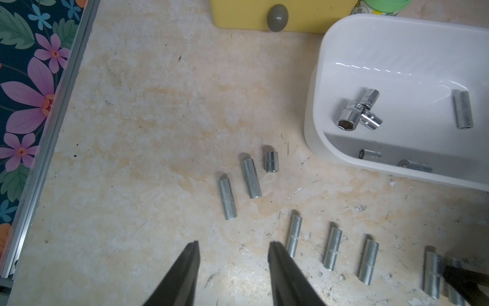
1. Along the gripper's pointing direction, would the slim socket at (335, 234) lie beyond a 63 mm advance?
Yes.
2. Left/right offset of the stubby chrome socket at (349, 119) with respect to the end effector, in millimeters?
142 mm to the right.
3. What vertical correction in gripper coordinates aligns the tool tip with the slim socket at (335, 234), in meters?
0.091 m down.
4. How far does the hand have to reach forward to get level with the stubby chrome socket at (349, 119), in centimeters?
15.1 cm.
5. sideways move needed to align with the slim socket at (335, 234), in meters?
0.120 m to the right.
